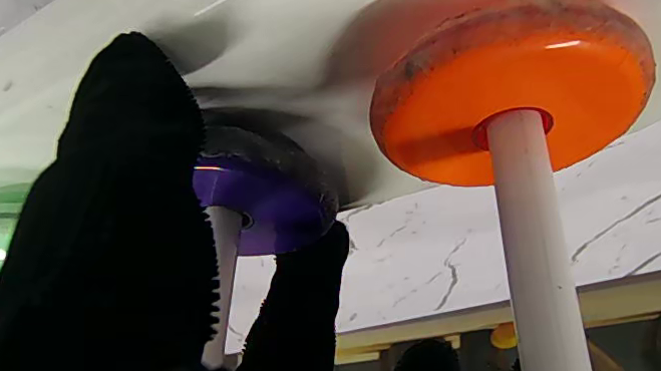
what depth is the point at (595, 127) at
Answer: 9.9 cm
distance from camera to the point at (432, 266)?
Answer: 31.7 cm
The point at (45, 112) is how far from the point at (453, 68)?
Answer: 9.1 cm
Which one is closer to the lens, the point at (453, 68) or the point at (45, 112), in this image?
Answer: the point at (453, 68)
nearer the camera? the point at (478, 273) or the point at (309, 2)
Answer: the point at (309, 2)
Please report the distance between the lens and the point at (448, 274).
Answer: 33.3 cm
What's the 3D distance the point at (448, 274) to the point at (309, 2)?
Answer: 26.6 cm
